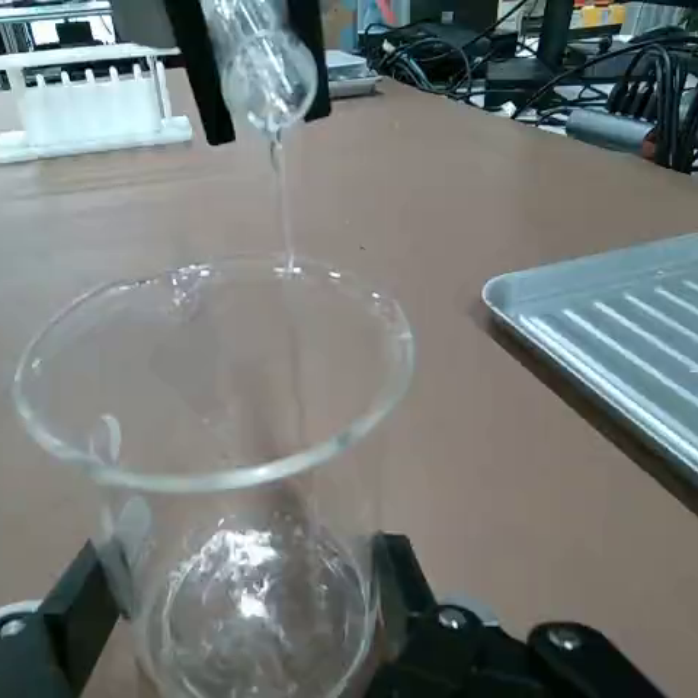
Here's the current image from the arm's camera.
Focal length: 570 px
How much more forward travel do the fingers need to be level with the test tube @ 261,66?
1.9 centimeters.
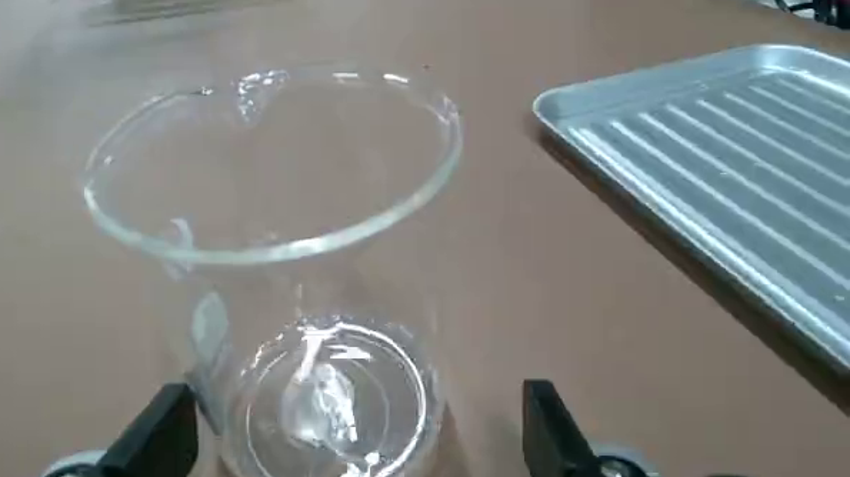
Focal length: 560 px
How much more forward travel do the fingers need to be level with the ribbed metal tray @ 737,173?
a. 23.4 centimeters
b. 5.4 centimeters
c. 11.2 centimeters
c
